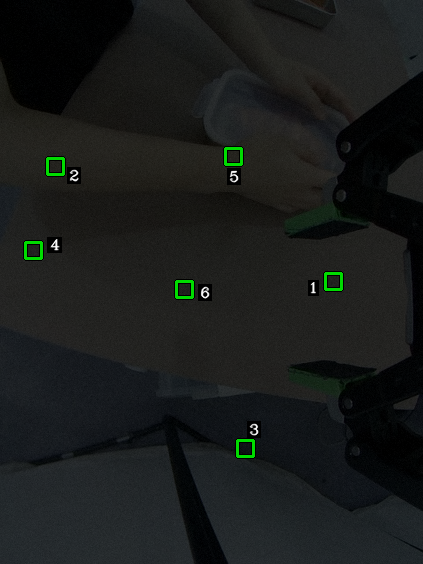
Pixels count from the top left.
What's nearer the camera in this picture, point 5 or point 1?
point 5

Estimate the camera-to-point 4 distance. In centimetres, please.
33.1 centimeters

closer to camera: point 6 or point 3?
point 6

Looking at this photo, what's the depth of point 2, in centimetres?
23.9 centimeters

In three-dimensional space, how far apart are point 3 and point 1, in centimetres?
121.3 centimeters

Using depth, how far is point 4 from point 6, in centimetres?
18.7 centimeters

